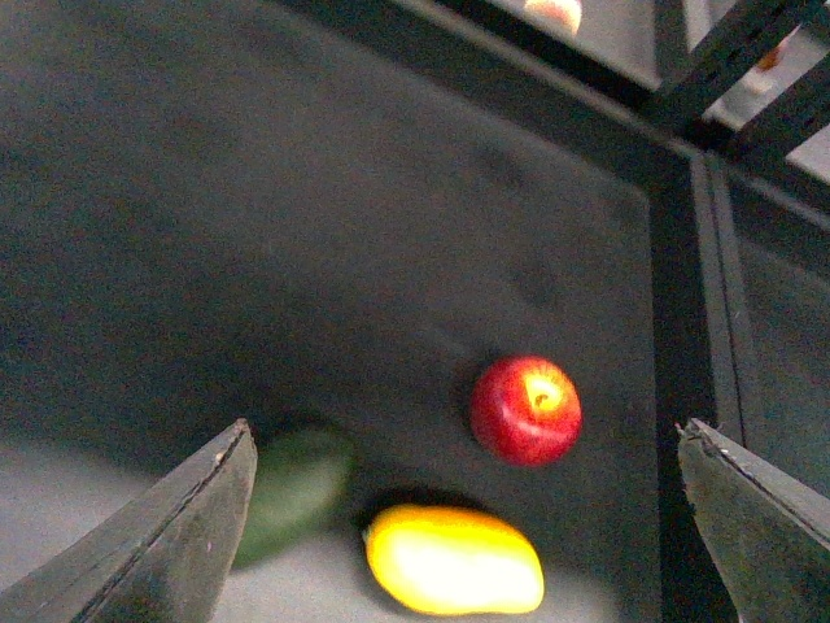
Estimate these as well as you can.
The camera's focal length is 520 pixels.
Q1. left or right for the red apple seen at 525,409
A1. Right.

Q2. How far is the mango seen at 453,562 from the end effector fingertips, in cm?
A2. 25.9 cm.

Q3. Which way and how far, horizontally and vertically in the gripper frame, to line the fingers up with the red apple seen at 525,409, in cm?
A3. 7.3 cm right and 18.0 cm down.

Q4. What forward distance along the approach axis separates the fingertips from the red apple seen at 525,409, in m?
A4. 0.222 m.

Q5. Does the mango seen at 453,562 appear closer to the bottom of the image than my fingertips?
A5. Yes.

